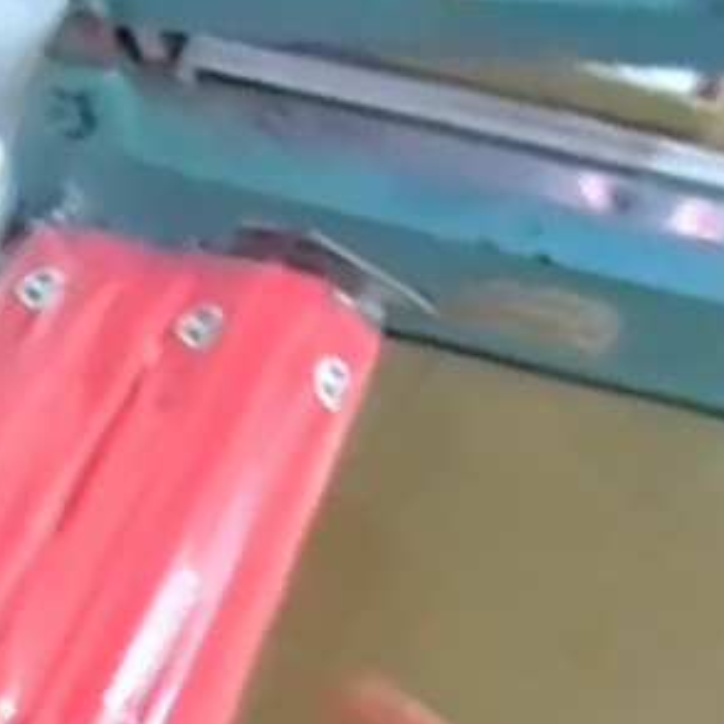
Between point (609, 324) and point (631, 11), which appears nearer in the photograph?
point (631, 11)

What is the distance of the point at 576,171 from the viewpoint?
558 mm

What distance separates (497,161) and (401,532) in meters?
0.188

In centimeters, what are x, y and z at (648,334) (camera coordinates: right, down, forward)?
(10.6, -0.9, 58.6)

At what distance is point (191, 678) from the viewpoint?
491 millimetres

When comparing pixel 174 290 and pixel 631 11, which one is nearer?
pixel 631 11

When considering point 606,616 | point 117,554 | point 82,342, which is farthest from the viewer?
point 606,616

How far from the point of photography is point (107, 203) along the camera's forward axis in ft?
1.946

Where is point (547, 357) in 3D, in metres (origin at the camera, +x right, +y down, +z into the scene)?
(0.071, -0.001, 0.607)

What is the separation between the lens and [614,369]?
601 millimetres

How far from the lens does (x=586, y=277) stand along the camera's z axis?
0.575 metres

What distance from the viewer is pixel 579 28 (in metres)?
0.518

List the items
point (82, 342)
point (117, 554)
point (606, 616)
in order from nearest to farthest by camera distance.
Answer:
point (117, 554) → point (82, 342) → point (606, 616)

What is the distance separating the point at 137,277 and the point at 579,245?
16.1 centimetres

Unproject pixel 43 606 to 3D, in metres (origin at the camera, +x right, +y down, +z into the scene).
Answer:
(-0.103, 0.079, 0.487)

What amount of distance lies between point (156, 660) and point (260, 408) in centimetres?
9.8

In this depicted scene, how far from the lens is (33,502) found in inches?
20.09

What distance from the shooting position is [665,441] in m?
0.666

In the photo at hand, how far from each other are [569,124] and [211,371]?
156mm

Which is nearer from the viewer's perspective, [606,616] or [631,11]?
[631,11]

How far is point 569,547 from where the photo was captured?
0.670 meters

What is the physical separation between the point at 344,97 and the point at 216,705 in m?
0.226
